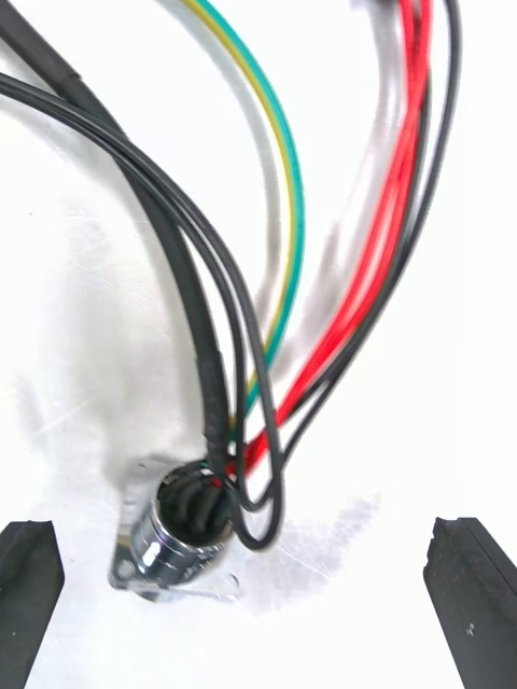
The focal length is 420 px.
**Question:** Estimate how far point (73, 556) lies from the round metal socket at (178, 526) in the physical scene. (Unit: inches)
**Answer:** 2.0

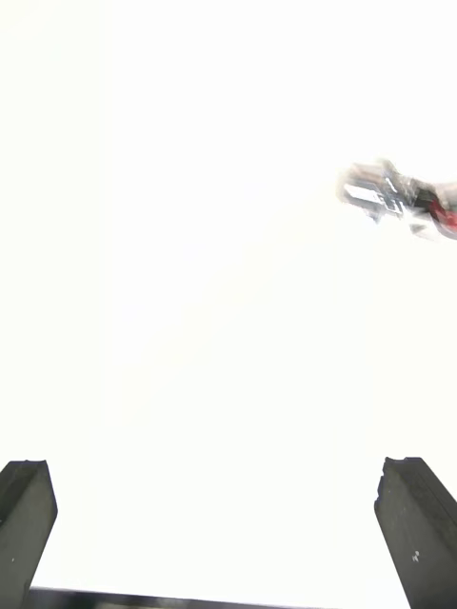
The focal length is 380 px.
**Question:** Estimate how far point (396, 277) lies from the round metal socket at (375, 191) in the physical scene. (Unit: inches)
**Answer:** 2.1

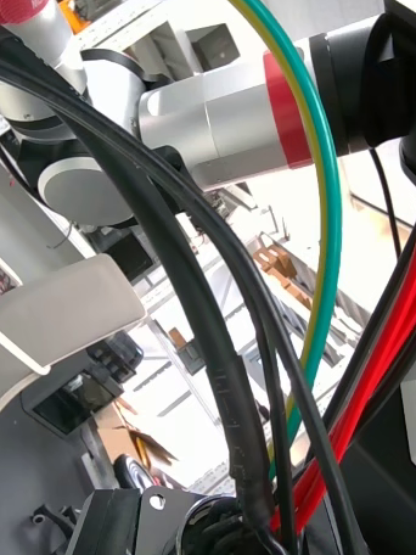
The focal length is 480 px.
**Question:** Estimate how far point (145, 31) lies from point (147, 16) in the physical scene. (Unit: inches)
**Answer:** 1.7

